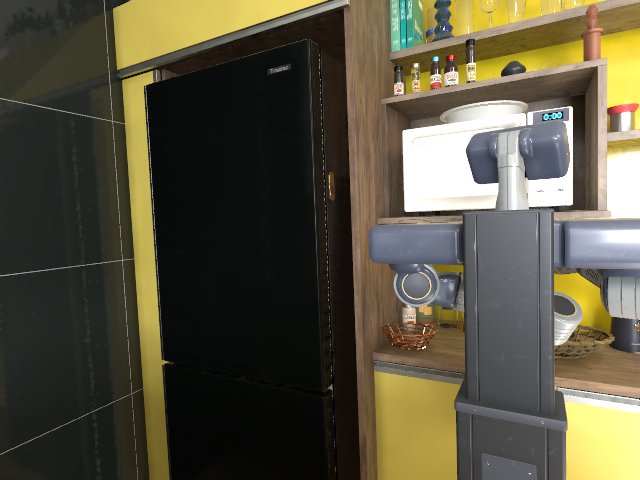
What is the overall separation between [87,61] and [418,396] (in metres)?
1.793

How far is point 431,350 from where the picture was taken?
1353 mm

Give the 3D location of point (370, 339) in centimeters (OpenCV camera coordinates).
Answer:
(17.0, 33.6, 134.2)

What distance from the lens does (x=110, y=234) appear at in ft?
5.560

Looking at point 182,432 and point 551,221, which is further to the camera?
point 182,432

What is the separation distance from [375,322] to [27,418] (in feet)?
4.203

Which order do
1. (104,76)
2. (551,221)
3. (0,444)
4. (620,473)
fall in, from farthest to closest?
(104,76) → (0,444) → (620,473) → (551,221)

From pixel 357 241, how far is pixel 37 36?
1.384 m

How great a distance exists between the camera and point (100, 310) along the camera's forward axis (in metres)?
1.653

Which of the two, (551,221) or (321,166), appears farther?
(321,166)

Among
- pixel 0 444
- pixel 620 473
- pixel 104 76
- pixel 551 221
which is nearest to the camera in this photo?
pixel 551 221

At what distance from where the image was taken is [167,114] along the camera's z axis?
57.45 inches

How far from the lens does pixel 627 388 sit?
102.6 cm

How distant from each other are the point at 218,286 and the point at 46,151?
0.824 m

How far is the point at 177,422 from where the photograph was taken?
5.099 feet

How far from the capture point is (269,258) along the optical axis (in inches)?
50.69

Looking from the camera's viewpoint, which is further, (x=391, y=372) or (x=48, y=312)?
(x=48, y=312)

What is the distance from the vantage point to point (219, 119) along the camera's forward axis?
1345 mm

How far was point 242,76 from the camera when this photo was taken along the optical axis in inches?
50.64

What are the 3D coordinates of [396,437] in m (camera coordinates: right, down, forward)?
(0.258, 0.665, 1.339)

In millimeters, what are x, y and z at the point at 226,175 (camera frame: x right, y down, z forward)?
(-317, -219, 1348)

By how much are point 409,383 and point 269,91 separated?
1.039m

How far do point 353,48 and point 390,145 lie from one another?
1.259 feet
